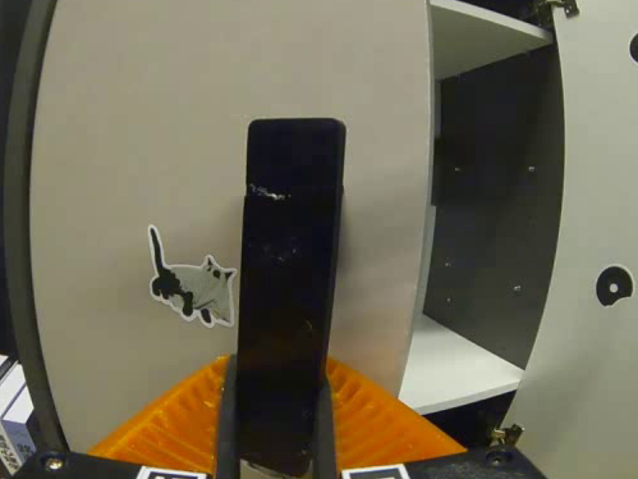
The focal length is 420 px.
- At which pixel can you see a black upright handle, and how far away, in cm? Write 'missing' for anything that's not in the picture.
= [292, 227], 11.2 cm
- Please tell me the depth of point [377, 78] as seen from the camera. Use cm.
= 13.8
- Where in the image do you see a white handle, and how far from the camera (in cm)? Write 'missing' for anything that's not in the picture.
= missing
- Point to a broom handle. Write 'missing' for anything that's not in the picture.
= missing
